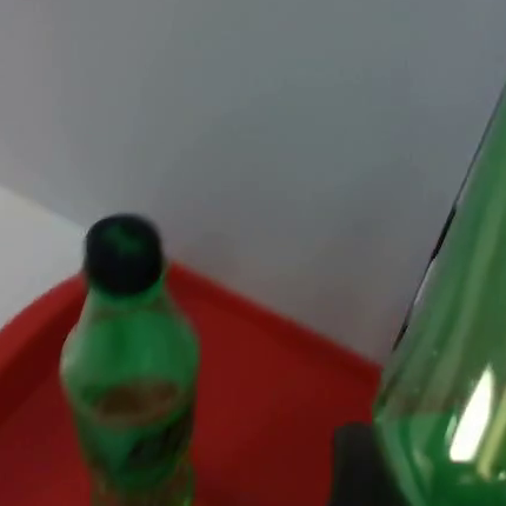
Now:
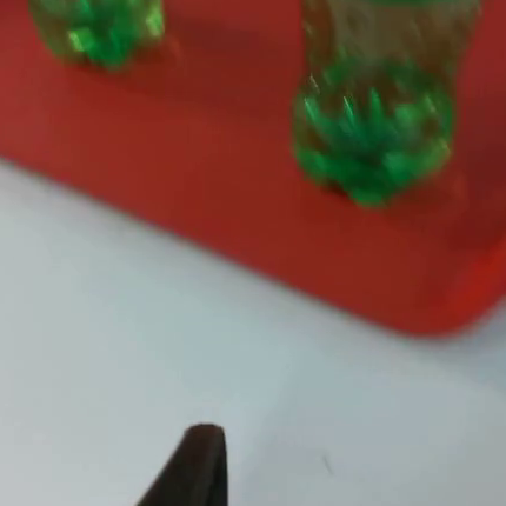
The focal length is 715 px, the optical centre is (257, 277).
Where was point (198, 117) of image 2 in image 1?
out of view
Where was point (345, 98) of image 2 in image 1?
out of view
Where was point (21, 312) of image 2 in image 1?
out of view
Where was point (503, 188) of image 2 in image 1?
out of view
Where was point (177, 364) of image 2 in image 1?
out of view
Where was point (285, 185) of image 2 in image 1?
out of view
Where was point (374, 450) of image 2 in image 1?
out of view
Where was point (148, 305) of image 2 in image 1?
out of view
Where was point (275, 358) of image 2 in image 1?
out of view
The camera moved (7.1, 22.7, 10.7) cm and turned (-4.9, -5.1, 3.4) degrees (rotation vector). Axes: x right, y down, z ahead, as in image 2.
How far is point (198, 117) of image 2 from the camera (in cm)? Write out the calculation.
Match in image 1: out of view, so can't triangulate
Depth by eye ≈ 31.9 cm
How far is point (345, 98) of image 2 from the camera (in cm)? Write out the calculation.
Match in image 1: out of view, so can't triangulate
Depth by eye ≈ 25.8 cm
